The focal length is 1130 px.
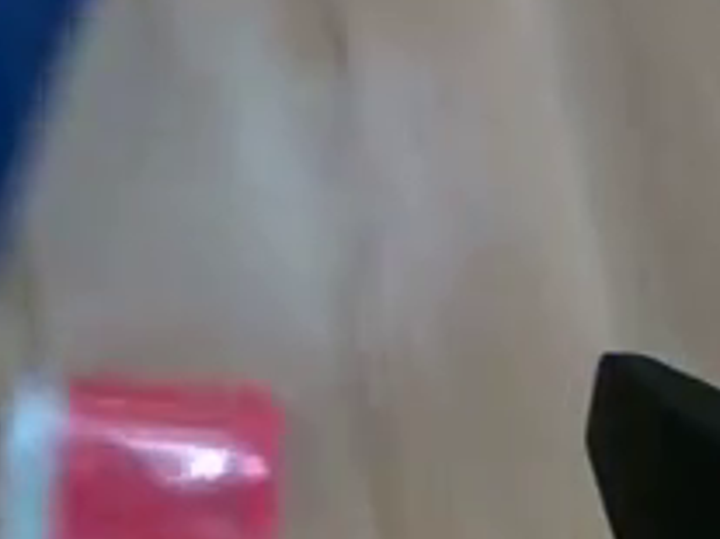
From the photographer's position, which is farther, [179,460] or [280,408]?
[280,408]

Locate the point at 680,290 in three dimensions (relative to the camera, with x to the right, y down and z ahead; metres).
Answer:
(0.050, 0.003, 0.190)

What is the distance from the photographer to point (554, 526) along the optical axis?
7.20 inches

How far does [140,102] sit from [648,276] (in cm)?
8.5

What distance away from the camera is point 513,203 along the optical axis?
18.4 centimetres

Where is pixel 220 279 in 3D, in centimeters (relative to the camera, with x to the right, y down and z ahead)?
(-2.2, 0.2, 17.2)

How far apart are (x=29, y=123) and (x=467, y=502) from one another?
0.089 metres

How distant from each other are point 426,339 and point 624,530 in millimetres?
76

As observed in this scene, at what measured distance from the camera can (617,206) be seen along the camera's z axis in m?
0.188

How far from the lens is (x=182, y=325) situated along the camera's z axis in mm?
170

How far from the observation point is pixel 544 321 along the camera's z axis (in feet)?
0.604

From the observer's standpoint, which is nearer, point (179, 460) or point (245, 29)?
point (179, 460)

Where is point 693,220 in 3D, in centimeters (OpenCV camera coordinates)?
(5.2, -0.8, 19.1)

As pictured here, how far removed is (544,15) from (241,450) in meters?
0.090

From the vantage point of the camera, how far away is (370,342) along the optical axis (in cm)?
17.7

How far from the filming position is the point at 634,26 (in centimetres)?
19.1

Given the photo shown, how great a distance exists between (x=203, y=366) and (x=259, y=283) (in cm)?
1.5

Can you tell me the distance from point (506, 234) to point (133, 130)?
0.199ft

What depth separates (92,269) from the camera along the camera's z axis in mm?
167

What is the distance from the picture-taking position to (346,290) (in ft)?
0.579
